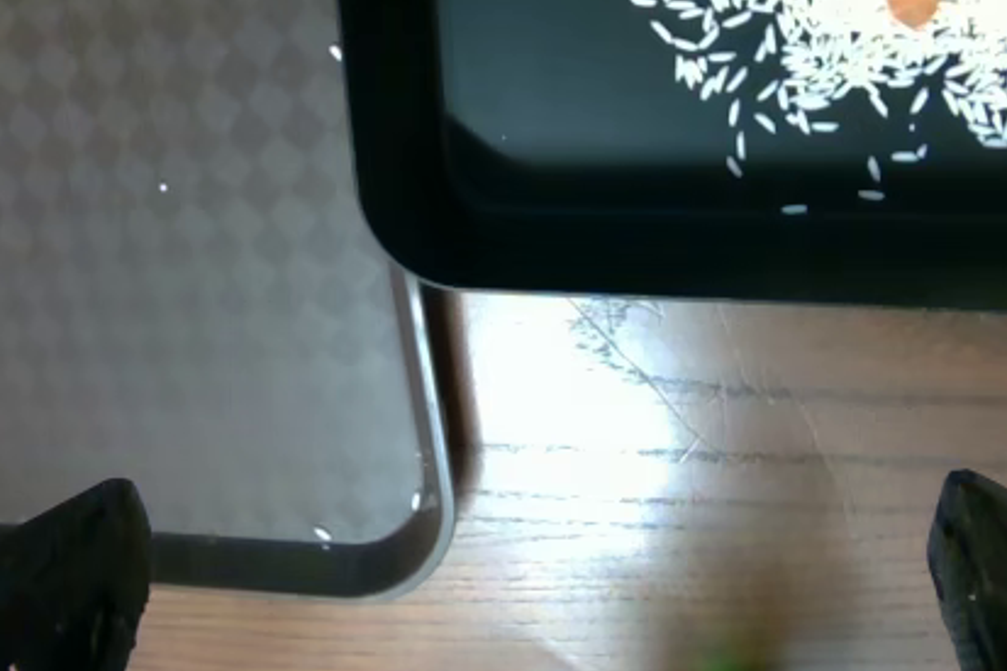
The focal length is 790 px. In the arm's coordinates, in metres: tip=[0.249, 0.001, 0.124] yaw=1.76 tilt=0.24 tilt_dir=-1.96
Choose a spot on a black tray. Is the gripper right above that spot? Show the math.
Black tray: at (544, 184)
Spot straight below the gripper: (617, 262)
Offset right in the picture ≈ -0.023 m
Offset up in the picture ≈ 0.015 m
Picture right, in the arm's axes = (cos(yaw), sin(yaw)) = (cos(1.76), sin(1.76)) = (-0.188, 0.982)
Picture up, in the arm's axes = (-sin(yaw), cos(yaw)) = (-0.982, -0.188)
Move = offset right * picture right + offset up * picture up = -0.023 * (-0.188, 0.982) + 0.015 * (-0.982, -0.188) = (-0.010, -0.025) m
Target = tip + move = (0.249, 0.001) + (-0.010, -0.025) = (0.239, -0.024) m
Length of the move = sqrt((-0.010)^2 + (-0.025)^2) = 0.027 m
Lined up (within 0.02 m)? 0.027 >= 0.02, so no
